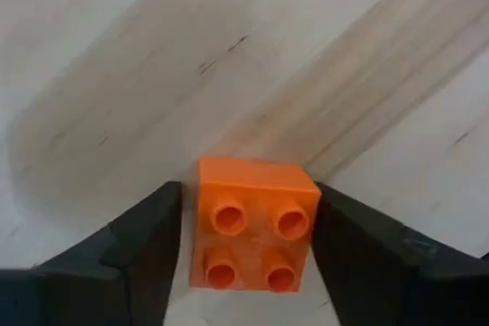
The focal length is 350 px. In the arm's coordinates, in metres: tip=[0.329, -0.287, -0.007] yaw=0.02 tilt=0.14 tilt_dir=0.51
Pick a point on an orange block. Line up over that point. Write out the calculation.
Orange block: at (258, 194)
Where the gripper would land: (244, 194)
Error right in the image ~ -0.002 m
Error up in the image ~ 0.012 m
Image right, in the arm's axes = (cos(yaw), sin(yaw)) = (cos(0.02), sin(0.02)) = (1.000, 0.020)
Image up, in the arm's axes = (-sin(yaw), cos(yaw)) = (-0.020, 1.000)
Move = error right * image right + error up * image up = -0.002 * (1.000, 0.020) + 0.012 * (-0.020, 1.000) = (-0.002, 0.012) m
Target = tip + move = (0.329, -0.287) + (-0.002, 0.012) = (0.327, -0.275) m
Distance to move = sqrt((-0.002)**2 + 0.012**2) = 0.012 m
Lined up before the move (within 0.02 m)? 0.012 < 0.02, so yes
